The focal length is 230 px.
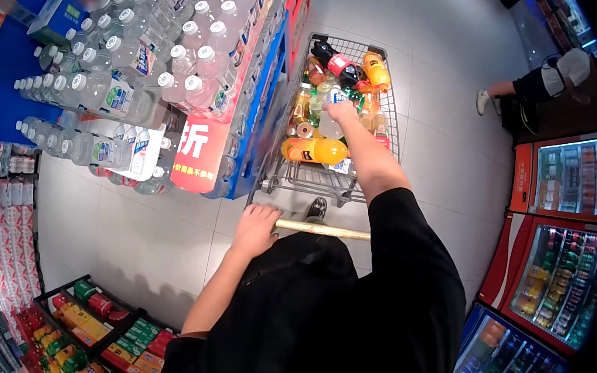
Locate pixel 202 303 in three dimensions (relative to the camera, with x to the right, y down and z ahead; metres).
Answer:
(-0.203, 0.259, 0.416)

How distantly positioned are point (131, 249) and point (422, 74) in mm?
2843

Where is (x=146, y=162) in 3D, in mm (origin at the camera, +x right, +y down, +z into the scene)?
(-402, -62, 502)

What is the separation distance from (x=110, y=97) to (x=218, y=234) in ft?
4.51

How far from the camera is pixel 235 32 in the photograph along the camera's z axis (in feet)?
1.29

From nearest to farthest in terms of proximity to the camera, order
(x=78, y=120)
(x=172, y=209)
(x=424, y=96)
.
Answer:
1. (x=78, y=120)
2. (x=172, y=209)
3. (x=424, y=96)

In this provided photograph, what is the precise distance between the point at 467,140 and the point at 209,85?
84.70 inches

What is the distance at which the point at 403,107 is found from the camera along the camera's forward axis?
5.113ft

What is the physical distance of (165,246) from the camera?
1.44 m

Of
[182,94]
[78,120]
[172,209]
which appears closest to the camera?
[182,94]

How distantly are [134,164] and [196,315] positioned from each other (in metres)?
0.43

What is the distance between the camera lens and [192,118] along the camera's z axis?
0.53 meters

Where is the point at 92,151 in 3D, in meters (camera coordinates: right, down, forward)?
(-0.448, -0.073, 0.338)

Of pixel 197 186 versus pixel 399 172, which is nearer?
pixel 399 172

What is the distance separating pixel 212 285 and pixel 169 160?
361 mm

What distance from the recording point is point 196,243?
4.773 ft

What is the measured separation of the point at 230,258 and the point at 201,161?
254mm

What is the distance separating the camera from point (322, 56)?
2.795ft

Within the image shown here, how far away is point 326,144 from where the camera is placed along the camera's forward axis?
74.0cm

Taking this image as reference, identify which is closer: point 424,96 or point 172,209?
point 172,209

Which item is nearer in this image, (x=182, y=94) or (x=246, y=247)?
(x=182, y=94)

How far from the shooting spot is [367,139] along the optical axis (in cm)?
48.9

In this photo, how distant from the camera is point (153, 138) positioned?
19.76 inches
